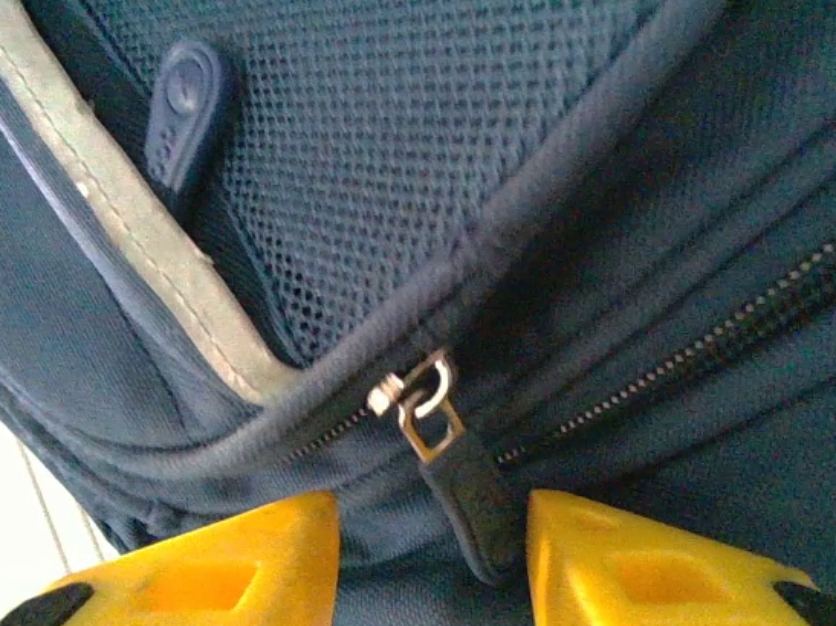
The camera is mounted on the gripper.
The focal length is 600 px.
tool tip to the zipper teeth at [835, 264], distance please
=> approx 65 millimeters
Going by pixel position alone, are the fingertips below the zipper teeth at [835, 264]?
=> yep
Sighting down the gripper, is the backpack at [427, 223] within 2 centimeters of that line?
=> nope
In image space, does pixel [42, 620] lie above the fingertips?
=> nope
